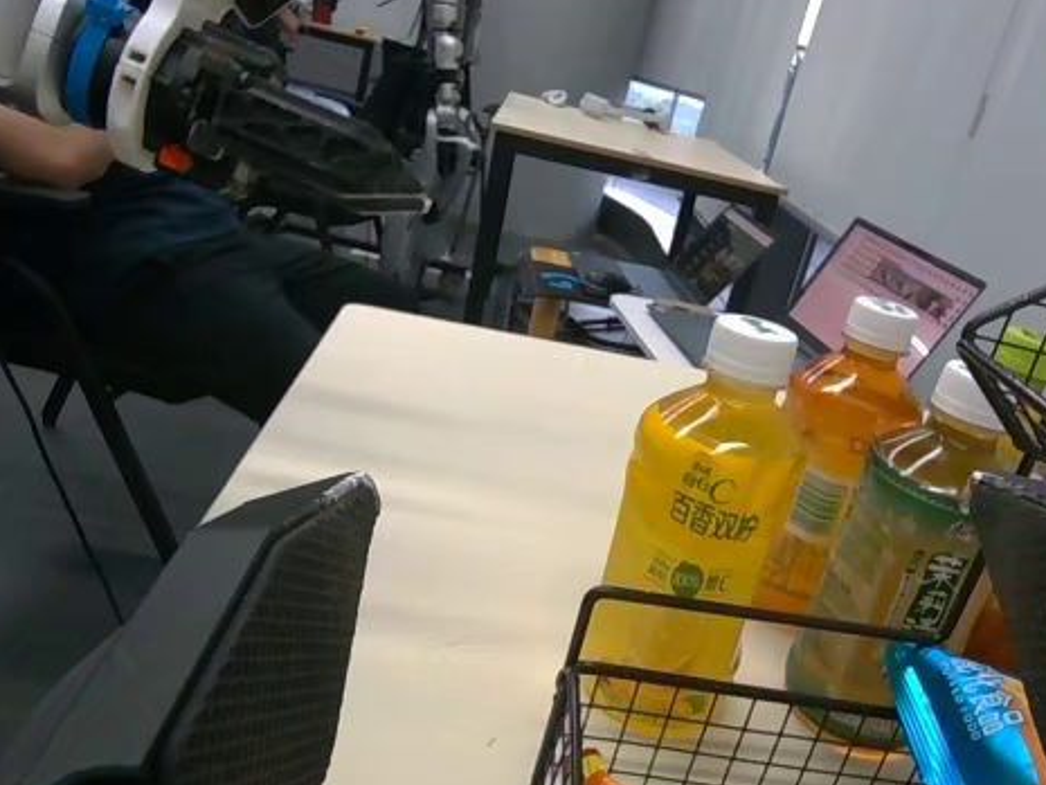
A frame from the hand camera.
[request] Say the laptop is blown leftward. Does it drift toward the middle or the edge of the image?
[reply] The middle.
[request] If a flash went off at the camera, which object would its light reach last, the white cap at (x=754, y=352) or the laptop?
[reply] The laptop.
[request] With depth measured from the camera, does `depth(the laptop) > depth(the white cap at (x=754, y=352))` hold?
[reply] Yes.
[request] Which way, right or left, should the white cap at (x=754, y=352) be pushed, as seen from the camera, to bring it to the middle of the picture?
[reply] Left.
